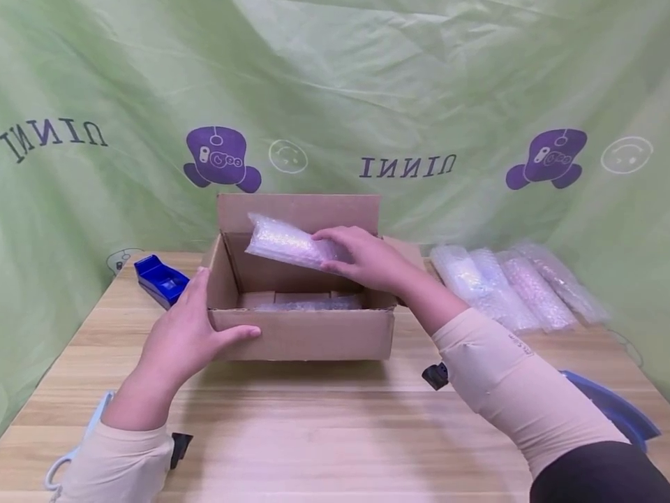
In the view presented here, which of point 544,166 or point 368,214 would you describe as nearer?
point 368,214

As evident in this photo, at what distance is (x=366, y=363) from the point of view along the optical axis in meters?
0.572

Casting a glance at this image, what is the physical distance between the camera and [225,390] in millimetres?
509

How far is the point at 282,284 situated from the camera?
0.645 m

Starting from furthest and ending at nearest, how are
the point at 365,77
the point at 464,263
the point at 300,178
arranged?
the point at 464,263
the point at 300,178
the point at 365,77

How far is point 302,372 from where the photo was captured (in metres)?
0.550

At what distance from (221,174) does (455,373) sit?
0.504m

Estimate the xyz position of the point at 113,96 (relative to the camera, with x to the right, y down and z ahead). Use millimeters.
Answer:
(-344, -266, 493)

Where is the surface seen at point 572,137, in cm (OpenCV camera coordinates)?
(43.3, -23.0, 61.0)

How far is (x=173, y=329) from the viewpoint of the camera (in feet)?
1.211

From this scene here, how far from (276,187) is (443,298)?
1.242 ft

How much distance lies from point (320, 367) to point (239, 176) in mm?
402

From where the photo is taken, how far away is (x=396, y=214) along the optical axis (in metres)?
0.677

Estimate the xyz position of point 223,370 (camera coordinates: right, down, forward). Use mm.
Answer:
(-190, 225, 548)

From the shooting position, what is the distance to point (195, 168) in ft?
1.861

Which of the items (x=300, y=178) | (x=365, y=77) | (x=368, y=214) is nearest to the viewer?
(x=365, y=77)

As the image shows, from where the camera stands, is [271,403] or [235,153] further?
[235,153]

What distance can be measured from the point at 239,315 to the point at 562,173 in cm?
67.2

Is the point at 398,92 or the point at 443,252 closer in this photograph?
the point at 398,92

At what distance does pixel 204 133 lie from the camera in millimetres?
529

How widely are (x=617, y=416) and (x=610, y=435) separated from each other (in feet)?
0.692

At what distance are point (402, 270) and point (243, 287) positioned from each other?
0.355m

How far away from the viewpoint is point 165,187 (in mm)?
626
